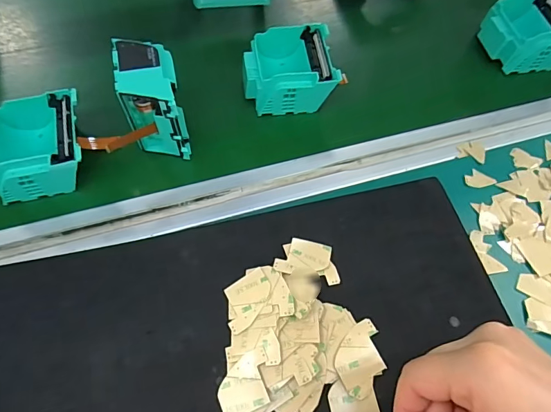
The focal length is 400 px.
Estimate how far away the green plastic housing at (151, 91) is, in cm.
31.9
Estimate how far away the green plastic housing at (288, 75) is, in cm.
36.6
